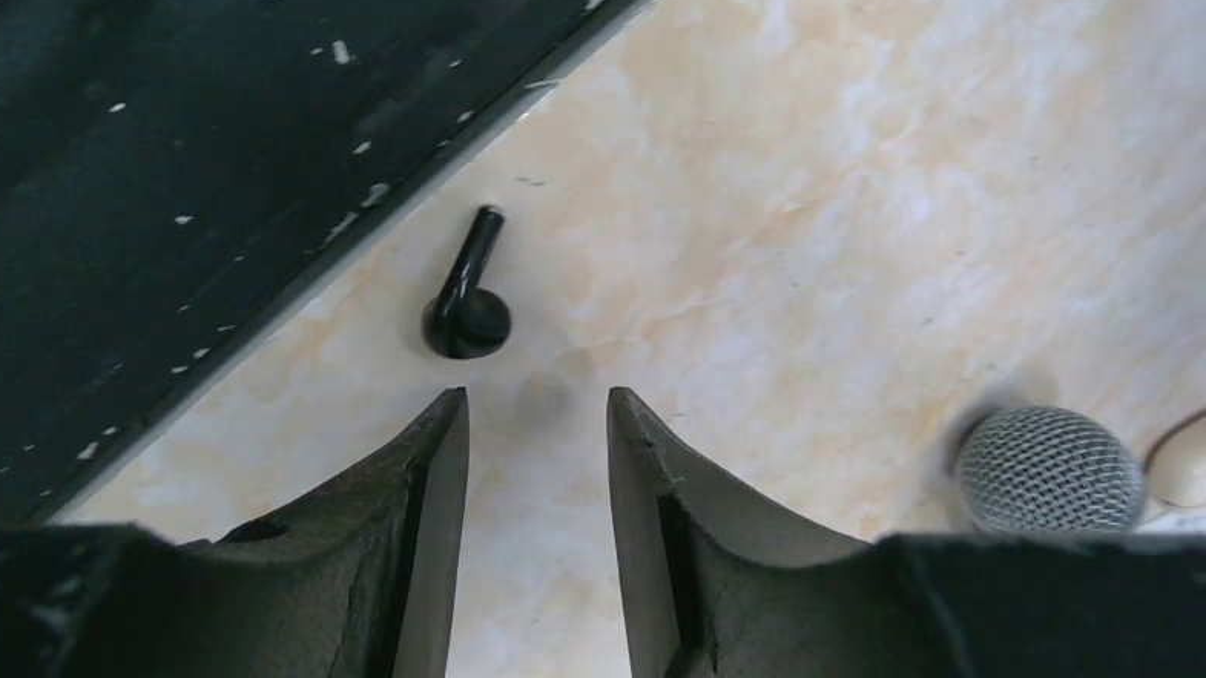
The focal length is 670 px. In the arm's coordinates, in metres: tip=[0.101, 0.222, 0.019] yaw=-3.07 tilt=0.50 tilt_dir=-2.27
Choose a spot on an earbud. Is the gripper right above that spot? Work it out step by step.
Earbud: pixel (467, 316)
Where the gripper would land: (521, 378)
Error right in the picture ≈ -0.013 m
Error up in the picture ≈ 0.021 m
Picture right, in the arm's axes = (cos(yaw), sin(yaw)) = (cos(-3.07), sin(-3.07)) = (-0.997, -0.072)
Picture up, in the arm's axes = (-sin(yaw), cos(yaw)) = (0.072, -0.997)
Move = error right × picture right + error up × picture up = -0.013 × (-0.997, -0.072) + 0.021 × (0.072, -0.997) = (0.014, -0.020) m
New position = tip + move = (0.101, 0.222) + (0.014, -0.020) = (0.115, 0.202) m
Length of the move = √(0.014² + (-0.020)²) = 0.024 m
Lined up (within 0.02 m)? 0.024 ≥ 0.02, so no
